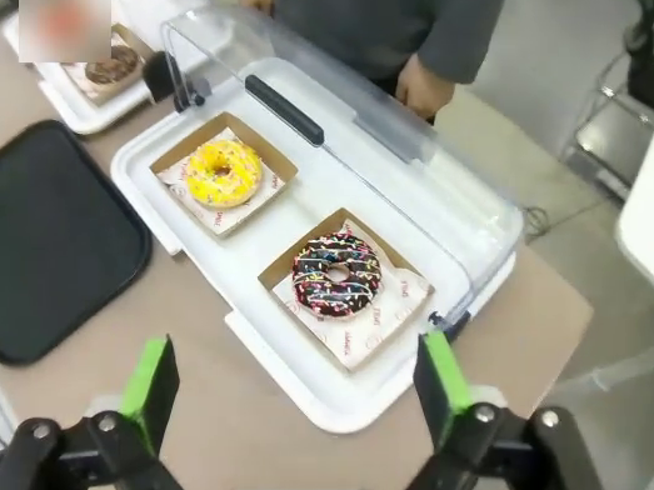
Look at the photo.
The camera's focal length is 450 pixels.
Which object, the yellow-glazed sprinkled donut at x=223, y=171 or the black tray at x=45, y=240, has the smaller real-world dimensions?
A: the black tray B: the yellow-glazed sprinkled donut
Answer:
B
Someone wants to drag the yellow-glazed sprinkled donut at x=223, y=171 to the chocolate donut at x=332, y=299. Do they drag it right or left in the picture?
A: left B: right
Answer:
B
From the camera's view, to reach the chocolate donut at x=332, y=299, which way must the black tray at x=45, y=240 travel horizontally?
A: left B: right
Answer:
B
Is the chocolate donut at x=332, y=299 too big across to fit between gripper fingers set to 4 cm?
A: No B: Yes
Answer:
B
